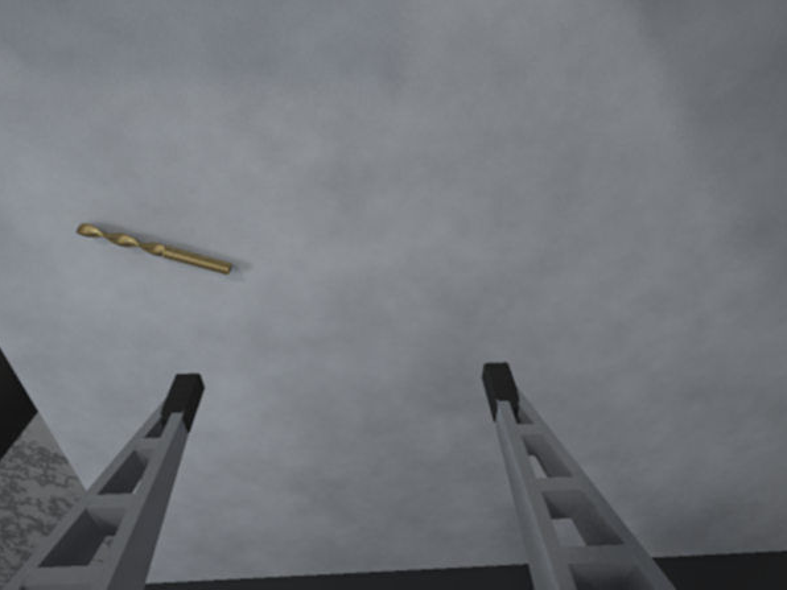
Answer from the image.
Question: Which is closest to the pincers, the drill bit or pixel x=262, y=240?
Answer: pixel x=262, y=240

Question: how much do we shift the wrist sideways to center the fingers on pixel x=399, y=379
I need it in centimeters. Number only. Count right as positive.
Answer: +2.7

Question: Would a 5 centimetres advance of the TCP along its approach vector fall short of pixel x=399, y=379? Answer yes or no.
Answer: Yes

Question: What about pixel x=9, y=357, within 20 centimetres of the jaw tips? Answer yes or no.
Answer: No

